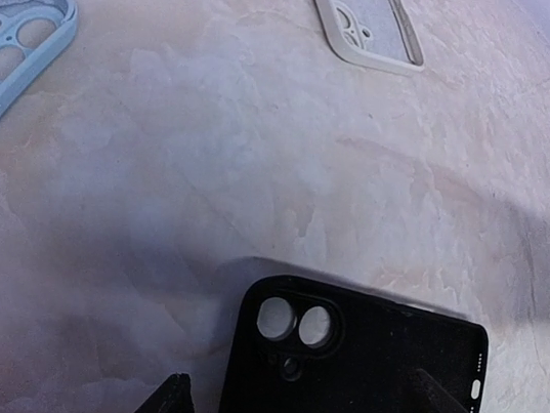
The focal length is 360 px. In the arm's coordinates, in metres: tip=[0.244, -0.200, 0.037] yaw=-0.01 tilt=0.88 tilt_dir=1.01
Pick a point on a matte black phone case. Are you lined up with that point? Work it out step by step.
Matte black phone case: pixel (338, 405)
Where the gripper would land if lowered vertically: (254, 375)
Gap right in the image ~ 0.036 m
Gap up in the image ~ -0.017 m
Image right, in the arm's axes = (cos(yaw), sin(yaw)) = (cos(-0.01), sin(-0.01)) = (1.000, -0.010)
Image up, in the arm's axes = (-sin(yaw), cos(yaw)) = (0.010, 1.000)
Move = gap right * image right + gap up * image up = 0.036 * (1.000, -0.010) + (-0.017) * (0.010, 1.000) = (0.036, -0.017) m
New position = tip + move = (0.244, -0.200) + (0.036, -0.017) = (0.280, -0.217) m
Distance to move = sqrt(0.036**2 + (-0.017)**2) = 0.040 m
Lined up (within 0.02 m)? 0.040 >= 0.02, so no
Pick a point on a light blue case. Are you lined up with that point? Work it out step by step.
Light blue case: pixel (10, 6)
Where the gripper would land if lowered vertically: (254, 375)
Gap right in the image ~ -0.109 m
Gap up in the image ~ 0.126 m
Image right, in the arm's axes = (cos(yaw), sin(yaw)) = (cos(-0.01), sin(-0.01)) = (1.000, -0.010)
Image up, in the arm's axes = (-sin(yaw), cos(yaw)) = (0.010, 1.000)
Move = gap right * image right + gap up * image up = -0.109 * (1.000, -0.010) + 0.126 * (0.010, 1.000) = (-0.108, 0.127) m
New position = tip + move = (0.244, -0.200) + (-0.108, 0.127) = (0.136, -0.073) m
Distance to move = sqrt((-0.108)**2 + 0.127**2) = 0.167 m
Lined up (within 0.02 m)? 0.167 >= 0.02, so no
